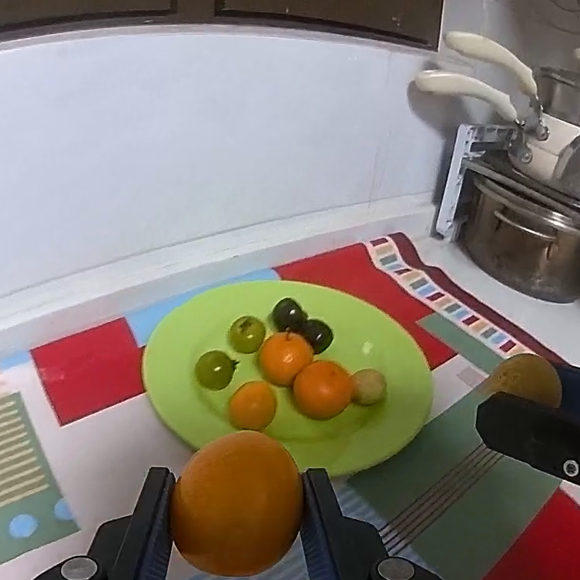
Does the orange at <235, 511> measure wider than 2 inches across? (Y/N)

N

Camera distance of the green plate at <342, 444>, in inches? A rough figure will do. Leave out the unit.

12

